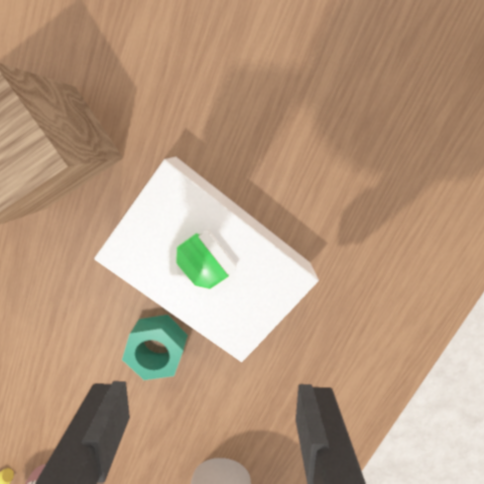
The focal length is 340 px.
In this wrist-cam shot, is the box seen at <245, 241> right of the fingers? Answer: Yes
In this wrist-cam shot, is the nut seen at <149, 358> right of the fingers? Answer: No
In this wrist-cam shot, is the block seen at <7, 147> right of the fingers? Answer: No
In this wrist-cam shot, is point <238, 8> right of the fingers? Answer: Yes
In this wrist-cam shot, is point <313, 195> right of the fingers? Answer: Yes
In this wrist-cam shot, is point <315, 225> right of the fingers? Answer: Yes
